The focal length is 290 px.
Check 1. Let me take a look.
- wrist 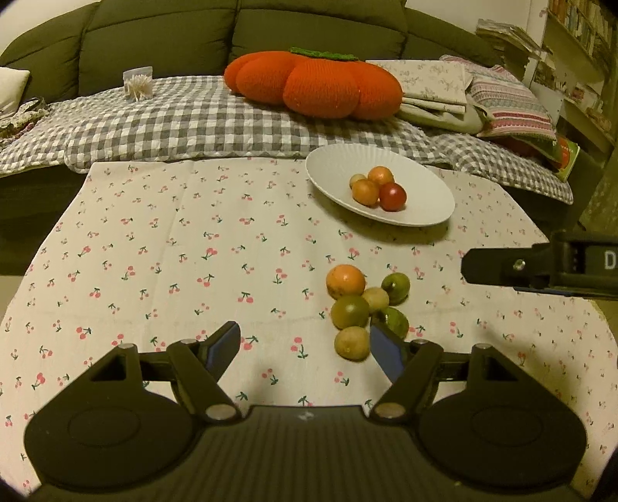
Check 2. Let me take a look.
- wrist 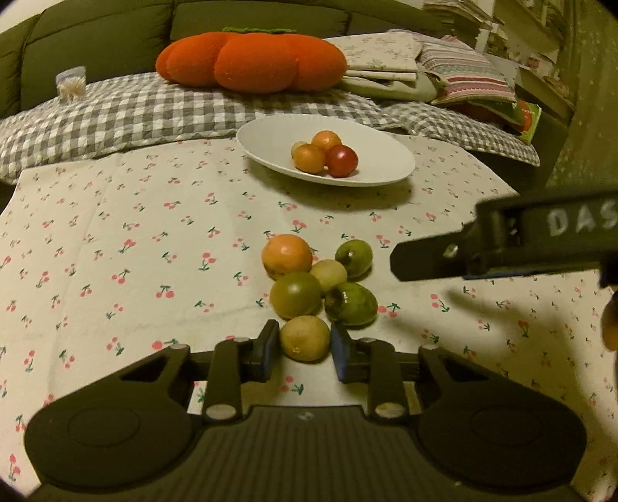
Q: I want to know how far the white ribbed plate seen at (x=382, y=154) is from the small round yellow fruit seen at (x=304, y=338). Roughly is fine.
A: 28 centimeters
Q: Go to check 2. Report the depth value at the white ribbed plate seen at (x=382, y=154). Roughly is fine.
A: 34 centimeters
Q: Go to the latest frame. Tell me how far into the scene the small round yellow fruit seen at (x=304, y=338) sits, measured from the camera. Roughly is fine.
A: 14 centimeters
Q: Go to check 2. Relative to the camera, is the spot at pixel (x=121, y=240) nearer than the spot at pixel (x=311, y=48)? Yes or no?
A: yes
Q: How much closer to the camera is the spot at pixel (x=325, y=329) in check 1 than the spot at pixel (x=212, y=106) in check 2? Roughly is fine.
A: 14 centimeters
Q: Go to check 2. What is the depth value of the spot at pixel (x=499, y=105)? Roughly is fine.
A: 59 centimeters
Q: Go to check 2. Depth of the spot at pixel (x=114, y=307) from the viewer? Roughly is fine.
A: 16 centimeters
